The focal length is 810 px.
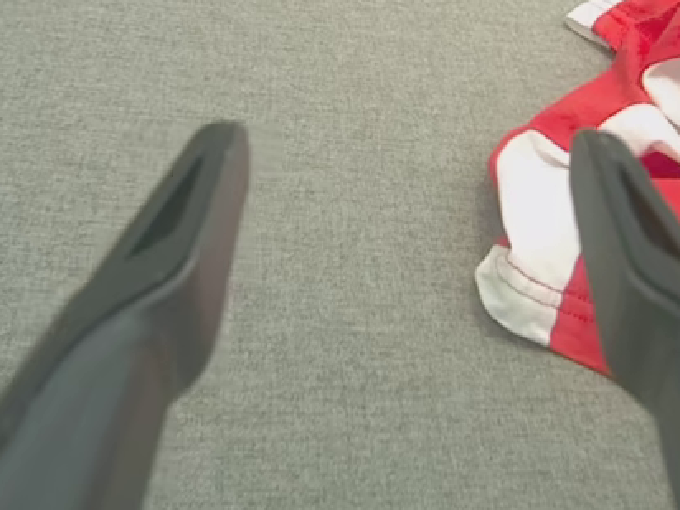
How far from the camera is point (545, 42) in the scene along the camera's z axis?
34.2cm

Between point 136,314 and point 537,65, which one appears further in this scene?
point 537,65

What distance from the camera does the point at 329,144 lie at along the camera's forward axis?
0.278 metres

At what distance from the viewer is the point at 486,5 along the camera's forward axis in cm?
35.5

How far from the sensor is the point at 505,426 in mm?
229

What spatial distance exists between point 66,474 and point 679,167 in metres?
0.250

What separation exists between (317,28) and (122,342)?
263 millimetres

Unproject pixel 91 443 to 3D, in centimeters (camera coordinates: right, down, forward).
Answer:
(-2.0, 1.5, 7.0)

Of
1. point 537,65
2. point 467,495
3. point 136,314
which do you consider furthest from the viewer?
point 537,65

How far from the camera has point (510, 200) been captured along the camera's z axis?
24.4 centimetres

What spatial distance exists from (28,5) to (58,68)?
0.040 m

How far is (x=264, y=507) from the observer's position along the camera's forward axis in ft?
0.684

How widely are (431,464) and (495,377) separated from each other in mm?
33

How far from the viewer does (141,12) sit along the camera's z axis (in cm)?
30.8

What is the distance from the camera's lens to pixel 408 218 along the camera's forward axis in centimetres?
26.4

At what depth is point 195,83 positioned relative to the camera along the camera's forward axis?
28.6 centimetres

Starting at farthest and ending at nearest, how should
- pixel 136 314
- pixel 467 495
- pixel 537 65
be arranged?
1. pixel 537 65
2. pixel 467 495
3. pixel 136 314

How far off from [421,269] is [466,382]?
1.48 inches

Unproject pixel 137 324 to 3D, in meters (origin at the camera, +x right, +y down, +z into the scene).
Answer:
(-0.019, 0.006, 0.078)

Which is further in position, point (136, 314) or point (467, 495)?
point (467, 495)

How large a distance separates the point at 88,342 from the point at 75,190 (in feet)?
0.609

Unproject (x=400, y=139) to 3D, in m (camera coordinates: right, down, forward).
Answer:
(0.022, -0.041, 0.286)
